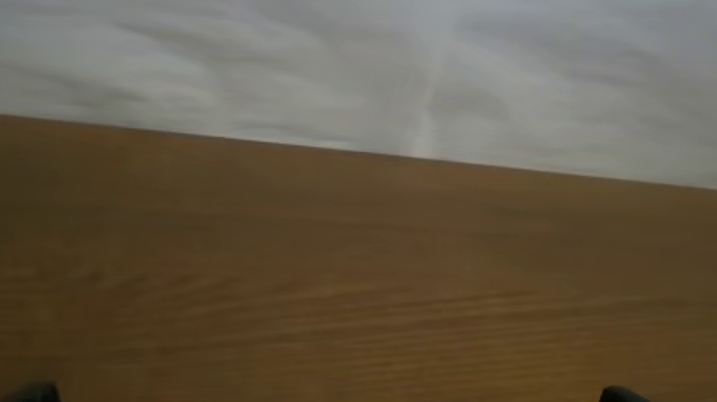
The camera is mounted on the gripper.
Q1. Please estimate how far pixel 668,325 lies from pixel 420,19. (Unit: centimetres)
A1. about 38.2 cm

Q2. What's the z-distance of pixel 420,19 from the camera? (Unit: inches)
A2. about 23.7 in

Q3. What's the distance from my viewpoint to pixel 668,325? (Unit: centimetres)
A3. about 47.7 cm

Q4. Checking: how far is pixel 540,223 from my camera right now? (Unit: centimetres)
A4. about 59.3 cm

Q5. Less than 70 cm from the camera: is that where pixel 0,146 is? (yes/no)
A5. yes

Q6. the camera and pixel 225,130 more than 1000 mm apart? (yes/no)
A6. no

